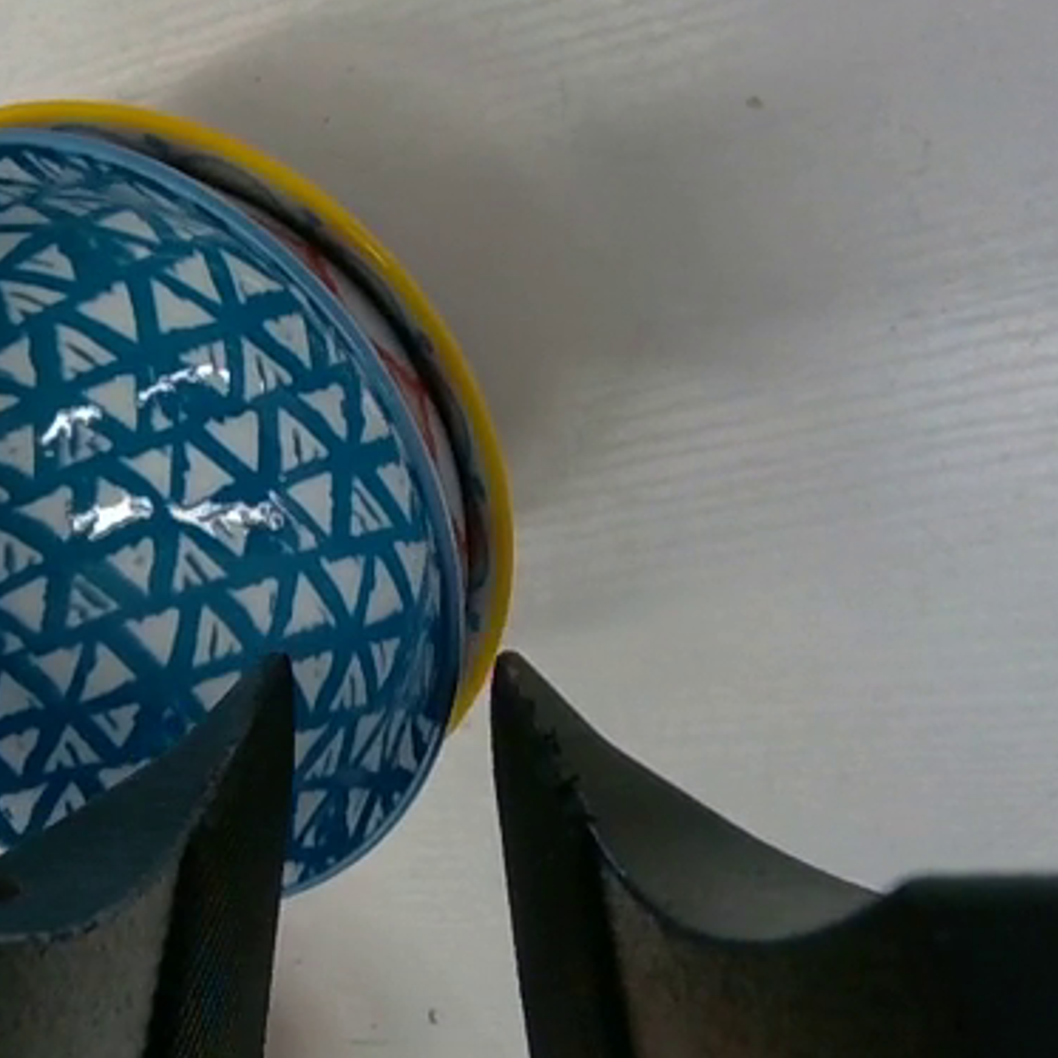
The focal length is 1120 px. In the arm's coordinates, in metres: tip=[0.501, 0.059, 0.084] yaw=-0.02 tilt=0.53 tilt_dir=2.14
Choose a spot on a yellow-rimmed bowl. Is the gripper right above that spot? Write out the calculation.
Yellow-rimmed bowl: pixel (185, 143)
Spot straight below the gripper: (446, 565)
Error right in the picture ≈ -0.029 m
Error up in the picture ≈ 0.062 m
Picture right, in the arm's axes = (cos(yaw), sin(yaw)) = (cos(-0.02), sin(-0.02)) = (1.000, -0.020)
Picture up, in the arm's axes = (-sin(yaw), cos(yaw)) = (0.020, 1.000)
Move = error right · picture right + error up · picture up = -0.029 · (1.000, -0.020) + 0.062 · (0.020, 1.000) = (-0.028, 0.063) m
New position = tip + move = (0.501, 0.059) + (-0.028, 0.063) = (0.473, 0.122) m
Distance to move = √((-0.028)² + 0.063²) = 0.069 m
Lined up (within 0.02 m)? 0.069 ≥ 0.02, so no
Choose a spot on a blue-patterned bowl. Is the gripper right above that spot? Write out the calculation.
Blue-patterned bowl: pixel (89, 460)
Spot straight below the gripper: (446, 565)
Error right in the picture ≈ -0.064 m
Error up in the picture ≈ 0.007 m
Picture right, in the arm's axes = (cos(yaw), sin(yaw)) = (cos(-0.02), sin(-0.02)) = (1.000, -0.020)
Picture up, in the arm's axes = (-sin(yaw), cos(yaw)) = (0.020, 1.000)
Move = error right · picture right + error up · picture up = -0.064 · (1.000, -0.020) + 0.007 · (0.020, 1.000) = (-0.064, 0.008) m
New position = tip + move = (0.501, 0.059) + (-0.064, 0.008) = (0.437, 0.067) m
Distance to move = √((-0.064)² + 0.008²) = 0.064 m
Lined up (within 0.02 m)? 0.064 ≥ 0.02, so no
